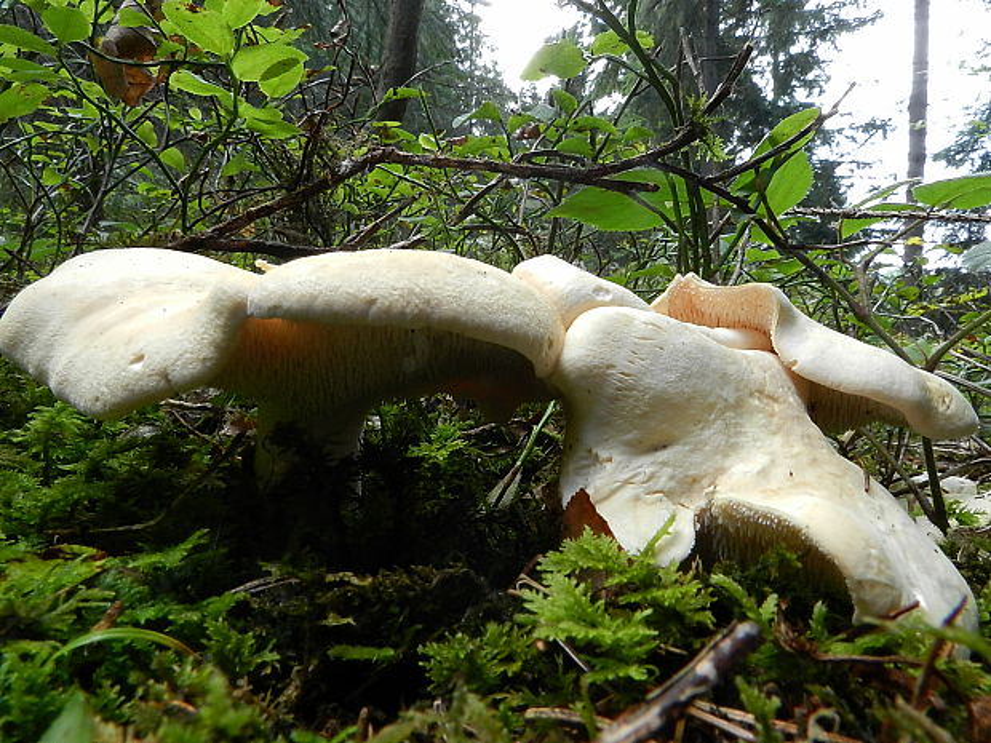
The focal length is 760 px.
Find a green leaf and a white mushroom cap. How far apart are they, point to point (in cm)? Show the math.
Green leaf: at (262, 59), depth: about 20.6 cm
White mushroom cap: at (729, 462), depth: about 15.2 cm
Gap in the image plane: about 15.1 cm
Depth gap = 20.6 - 15.2 = 5.4 cm
Distance = sqrt(gap in the image plane^2 + depth gap^2) = sqrt(15.1^2 + 5.4^2) = 16.0 cm
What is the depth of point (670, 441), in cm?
15.7
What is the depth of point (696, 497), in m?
0.15
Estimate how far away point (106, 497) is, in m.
0.16
